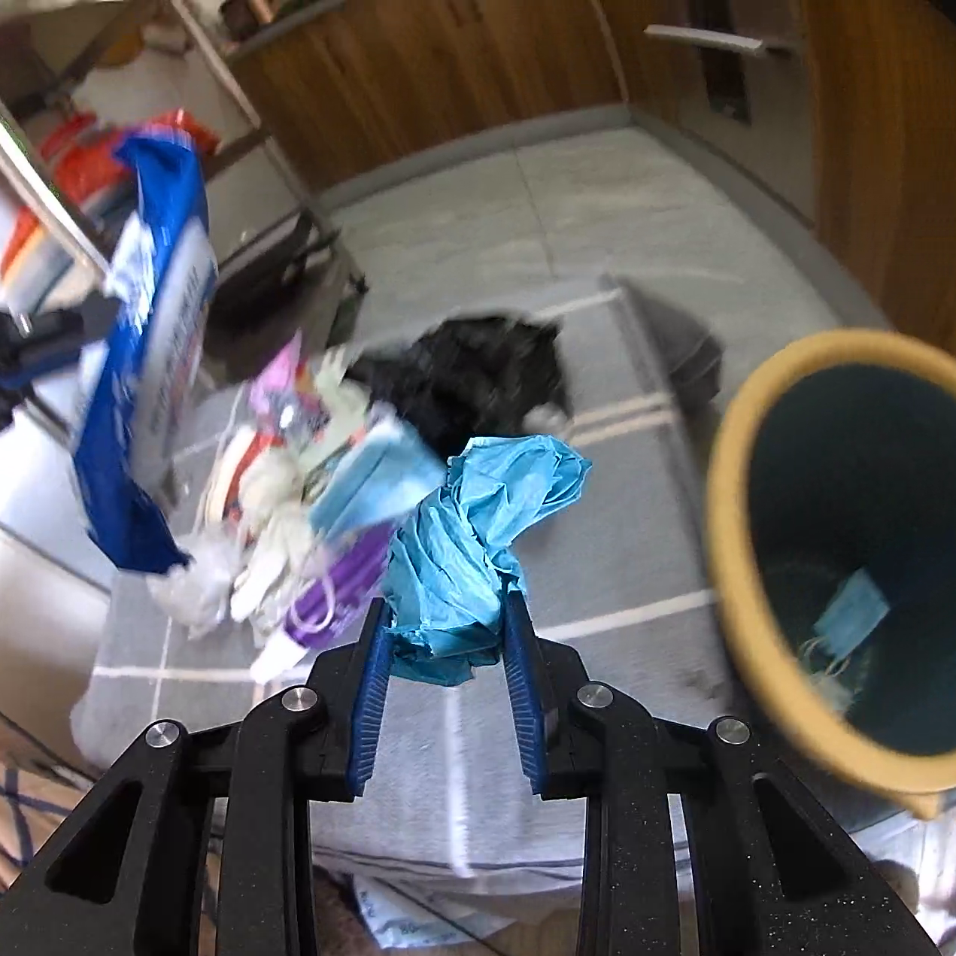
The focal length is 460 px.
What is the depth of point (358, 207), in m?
1.380
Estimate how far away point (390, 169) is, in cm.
132.7
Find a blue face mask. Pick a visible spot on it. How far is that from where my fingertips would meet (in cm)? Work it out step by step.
Where the fingertips would meet: pixel (454, 623), depth ≈ 12.9 cm
Blue face mask: pixel (450, 572), depth ≈ 12.2 cm
Ahead = object depth - fingertip depth = 12.2 - 12.9 = -0.7 cm
Right of the fingertips ≈ -0.1 cm
Down from the fingertips ≈ -1.6 cm
Straight-line distance = sqrt(ahead^2 + right^2 + down^2) = sqrt((-0.7)^2 + (-0.1)^2 + (-1.6)^2) = 1.7 cm
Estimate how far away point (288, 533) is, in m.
0.284
